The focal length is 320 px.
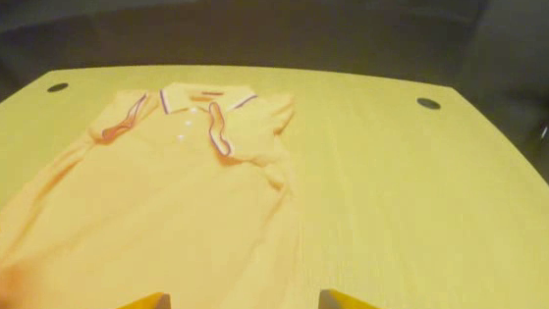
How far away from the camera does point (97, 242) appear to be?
0.27 metres

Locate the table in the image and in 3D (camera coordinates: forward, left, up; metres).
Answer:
(449, 217), at (0.334, -0.216, -0.084)

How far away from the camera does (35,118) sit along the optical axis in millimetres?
478

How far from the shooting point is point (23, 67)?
676 millimetres

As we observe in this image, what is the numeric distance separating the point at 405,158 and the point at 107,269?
413mm

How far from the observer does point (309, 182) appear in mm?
379

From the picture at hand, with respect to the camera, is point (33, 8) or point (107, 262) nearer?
point (107, 262)

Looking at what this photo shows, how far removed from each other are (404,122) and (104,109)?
0.55m

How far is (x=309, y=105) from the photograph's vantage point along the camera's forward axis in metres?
0.57

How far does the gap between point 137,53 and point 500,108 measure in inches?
37.42

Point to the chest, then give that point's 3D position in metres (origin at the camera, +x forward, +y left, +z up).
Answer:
(218,134), at (0.425, 0.076, 0.031)

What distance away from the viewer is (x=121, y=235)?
28.0 centimetres

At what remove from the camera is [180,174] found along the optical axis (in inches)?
14.67

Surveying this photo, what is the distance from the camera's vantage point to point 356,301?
0.13 metres

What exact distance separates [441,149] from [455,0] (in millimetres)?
449

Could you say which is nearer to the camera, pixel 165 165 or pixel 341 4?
pixel 165 165

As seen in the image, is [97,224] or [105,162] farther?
[105,162]

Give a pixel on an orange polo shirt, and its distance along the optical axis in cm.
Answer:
(164,217), 31.0 cm

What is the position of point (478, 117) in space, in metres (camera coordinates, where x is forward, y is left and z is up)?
(0.585, -0.457, 0.098)

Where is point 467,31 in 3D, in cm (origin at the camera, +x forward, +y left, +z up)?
(61.8, -49.3, 35.0)
